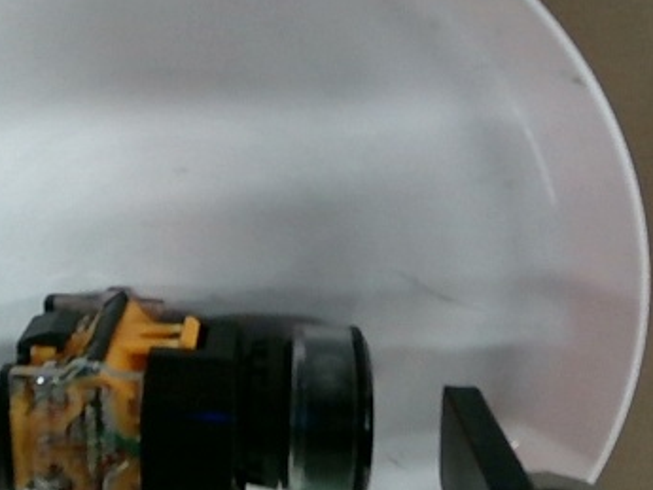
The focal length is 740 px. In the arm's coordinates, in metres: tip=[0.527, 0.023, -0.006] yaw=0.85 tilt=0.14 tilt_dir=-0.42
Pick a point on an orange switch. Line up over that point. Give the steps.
Orange switch: pixel (125, 409)
Going straight down, the gripper lands at: (232, 403)
Error right in the picture: about -0.018 m
Error up in the picture: about 0.020 m
Picture right, in the arm's axes = (cos(yaw), sin(yaw)) = (cos(0.85), sin(0.85)) = (0.660, 0.751)
Picture up, in the arm's axes = (-sin(yaw), cos(yaw)) = (-0.751, 0.660)
Move = error right * picture right + error up * picture up = -0.018 * (0.660, 0.751) + 0.020 * (-0.751, 0.660) = (-0.027, 0.000) m
Goal = tip + move = (0.527, 0.023) + (-0.027, 0.000) = (0.500, 0.023) m
Distance to move = sqrt((-0.027)^2 + 0.000^2) = 0.027 m
Lined up before the move (within 0.02 m)? 0.027 >= 0.02, so no
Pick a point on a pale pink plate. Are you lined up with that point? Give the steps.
Pale pink plate: pixel (144, 59)
Going straight down, the gripper lands at: (232, 403)
Error right in the picture: about -0.013 m
Error up in the picture: about 0.079 m
Picture right, in the arm's axes = (cos(yaw), sin(yaw)) = (cos(0.85), sin(0.85)) = (0.660, 0.751)
Picture up, in the arm's axes = (-sin(yaw), cos(yaw)) = (-0.751, 0.660)
Move = error right * picture right + error up * picture up = -0.013 * (0.660, 0.751) + 0.079 * (-0.751, 0.660) = (-0.068, 0.042) m
Goal = tip + move = (0.527, 0.023) + (-0.068, 0.042) = (0.459, 0.065) m
Distance to move = sqrt((-0.068)^2 + 0.042^2) = 0.080 m
Lined up (within 0.02 m)? 0.080 >= 0.02, so no
